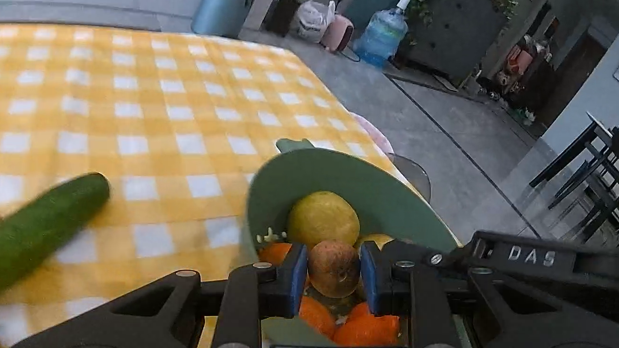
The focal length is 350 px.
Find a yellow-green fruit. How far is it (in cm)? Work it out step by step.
Pixel: (322, 216)
Opposite edges: (287, 222), (357, 216)
Apparent size = √((357 - 287)² + (222 - 216)²) = 70 px
Physical size ≈ 5.7 cm
Distance from the camera = focal length · physical size / apparent size = 350 · 5.7 / 70 = 28.5 cm
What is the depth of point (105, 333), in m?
0.057
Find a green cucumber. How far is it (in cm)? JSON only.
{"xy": [39, 237], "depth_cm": 15.8}
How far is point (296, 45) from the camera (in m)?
2.004
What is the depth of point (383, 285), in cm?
10.2
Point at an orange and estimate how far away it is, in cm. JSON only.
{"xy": [364, 331], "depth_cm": 21.6}
